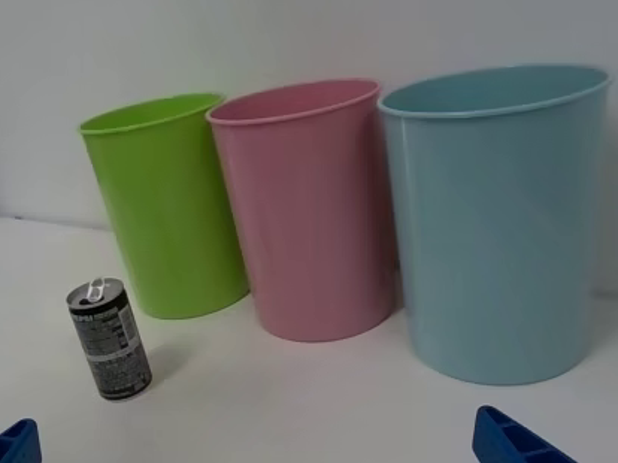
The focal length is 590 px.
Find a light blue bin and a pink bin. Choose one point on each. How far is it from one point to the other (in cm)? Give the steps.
Light blue bin: at (494, 205), depth ~ 40.4 cm
Pink bin: at (308, 191), depth ~ 50.4 cm
Difference in the image plane ~ 12.2 cm
Depth difference = 50.4 - 40.4 = 10.0 cm
Distance = sqrt(difference in the image plane**2 + depth difference**2) = sqrt(12.2**2 + 10.0**2) = 15.8 cm
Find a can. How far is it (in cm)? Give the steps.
Location: (103, 321)
Edges: (91, 281), (129, 396)
Span in the image = sqrt((129 - 91)**2 + (396 - 281)**2) = 121 px
Physical span ~ 11.1 cm
Depth = focal length * physical span / span in the image = 590 * 11.1 / 121 = 54.1 cm
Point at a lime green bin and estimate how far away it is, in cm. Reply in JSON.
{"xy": [161, 181], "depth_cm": 59.5}
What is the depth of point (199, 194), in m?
0.612
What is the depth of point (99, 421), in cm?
51.9
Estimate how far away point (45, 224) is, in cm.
107.4
